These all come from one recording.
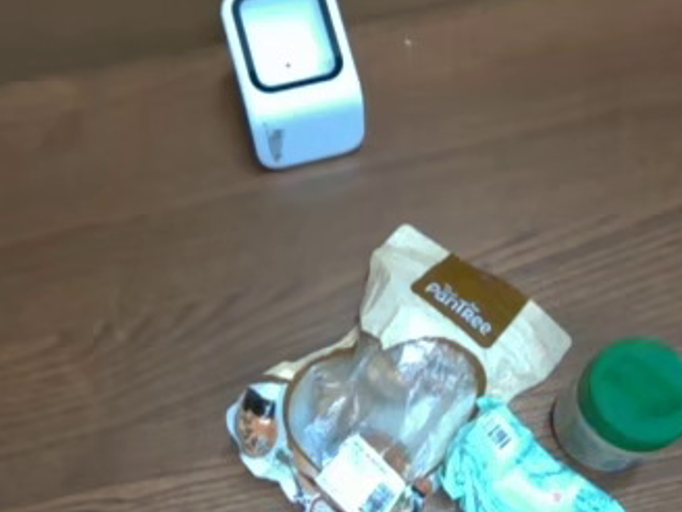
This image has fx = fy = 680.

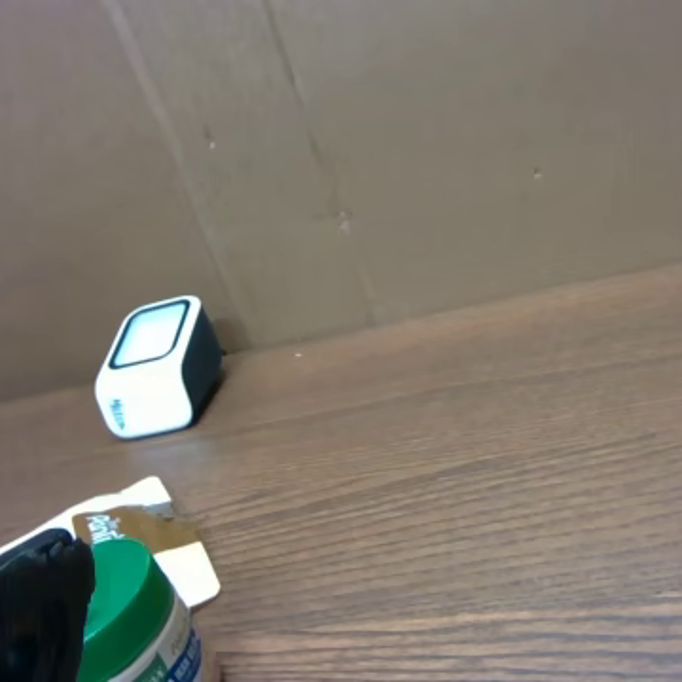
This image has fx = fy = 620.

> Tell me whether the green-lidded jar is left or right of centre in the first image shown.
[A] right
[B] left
A
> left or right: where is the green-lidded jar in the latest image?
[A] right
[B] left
B
